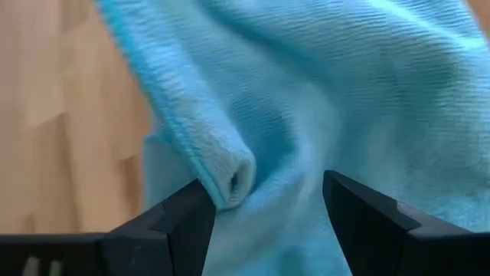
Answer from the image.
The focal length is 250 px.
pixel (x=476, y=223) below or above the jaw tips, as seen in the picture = below
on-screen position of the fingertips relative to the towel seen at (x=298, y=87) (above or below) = below
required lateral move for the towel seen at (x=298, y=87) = right
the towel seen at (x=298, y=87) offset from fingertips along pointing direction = 4 cm
